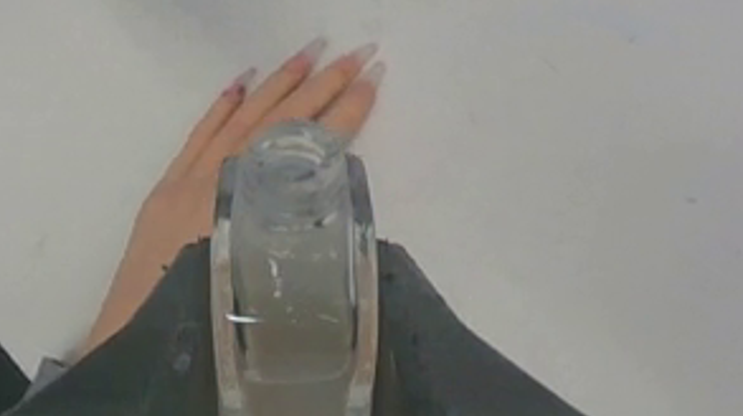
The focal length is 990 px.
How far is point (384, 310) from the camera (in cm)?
11.6
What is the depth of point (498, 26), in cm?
45.9
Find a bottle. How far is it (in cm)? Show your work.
Location: (295, 244)
Edge pixels: (214, 296), (374, 296)
Size in the image = 374 − 214 = 160 px
Real size ≈ 1.9 cm
Depth = focal length × real size ÷ size in the image = 990 × 1.9 ÷ 160 = 11.8 cm
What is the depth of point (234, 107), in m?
0.466
